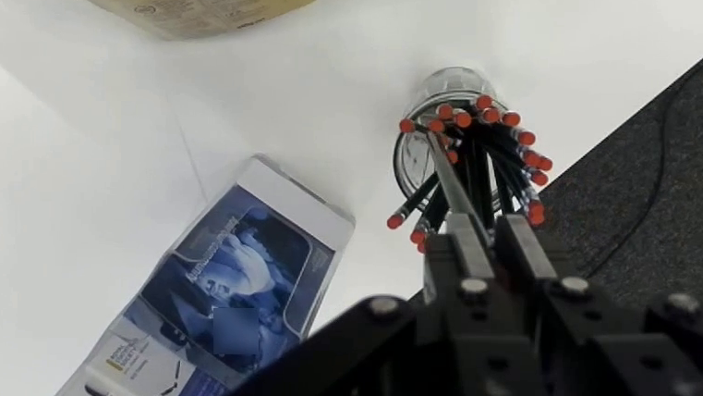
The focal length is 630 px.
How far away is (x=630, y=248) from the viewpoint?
1302 millimetres

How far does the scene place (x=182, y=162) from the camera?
55.4 centimetres

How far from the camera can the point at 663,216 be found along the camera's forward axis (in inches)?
49.89

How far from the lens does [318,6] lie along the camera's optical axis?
1.606ft

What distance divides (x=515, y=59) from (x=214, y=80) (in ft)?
0.799

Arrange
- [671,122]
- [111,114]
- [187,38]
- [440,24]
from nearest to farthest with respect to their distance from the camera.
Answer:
[440,24] → [187,38] → [111,114] → [671,122]

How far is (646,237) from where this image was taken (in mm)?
1289

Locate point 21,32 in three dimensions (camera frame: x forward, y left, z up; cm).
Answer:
(53.3, 27.7, 13.9)

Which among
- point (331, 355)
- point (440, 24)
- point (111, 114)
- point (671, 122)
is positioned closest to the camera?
point (331, 355)

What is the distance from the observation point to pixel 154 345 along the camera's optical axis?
1.337 feet

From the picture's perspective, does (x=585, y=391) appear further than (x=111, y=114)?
No

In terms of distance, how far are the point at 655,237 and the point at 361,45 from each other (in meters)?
1.021

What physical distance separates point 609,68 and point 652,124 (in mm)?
826

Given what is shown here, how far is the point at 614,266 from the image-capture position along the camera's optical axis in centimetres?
132.1

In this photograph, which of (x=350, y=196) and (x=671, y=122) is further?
(x=671, y=122)

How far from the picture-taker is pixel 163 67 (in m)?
0.526

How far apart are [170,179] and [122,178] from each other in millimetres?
45

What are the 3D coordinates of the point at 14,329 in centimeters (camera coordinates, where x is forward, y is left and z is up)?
(64.6, 33.8, -13.2)

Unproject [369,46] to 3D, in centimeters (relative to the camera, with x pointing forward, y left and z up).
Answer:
(49.5, -1.5, 11.9)

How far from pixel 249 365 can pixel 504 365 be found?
332 millimetres

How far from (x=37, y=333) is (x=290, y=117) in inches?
13.87

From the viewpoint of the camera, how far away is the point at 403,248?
55.2 cm

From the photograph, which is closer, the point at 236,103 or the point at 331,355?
the point at 331,355
